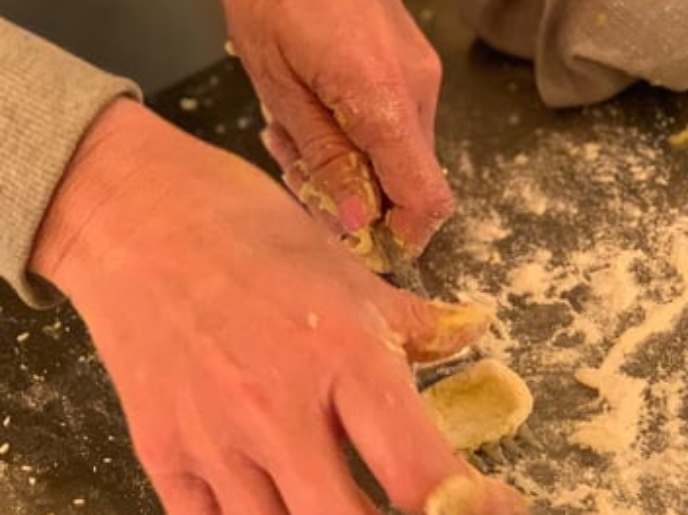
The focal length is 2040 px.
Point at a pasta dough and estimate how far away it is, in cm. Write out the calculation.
Location: (478, 404)
Edges: (431, 414), (531, 393)
Apparent span = sqrt((531 - 431)^2 + (414 - 393)^2) = 102 px
Physical span ≈ 3.3 cm
Distance from the camera = focal length * physical span / apparent span = 2040 * 3.3 / 102 = 66.0 cm
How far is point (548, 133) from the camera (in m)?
0.780
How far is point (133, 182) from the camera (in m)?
0.556
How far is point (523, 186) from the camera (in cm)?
75.7
